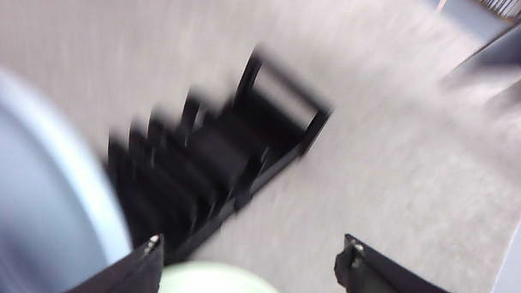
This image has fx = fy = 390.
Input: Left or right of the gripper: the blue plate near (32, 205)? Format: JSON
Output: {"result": "left"}
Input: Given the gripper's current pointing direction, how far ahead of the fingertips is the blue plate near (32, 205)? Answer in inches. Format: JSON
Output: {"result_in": 5.3}
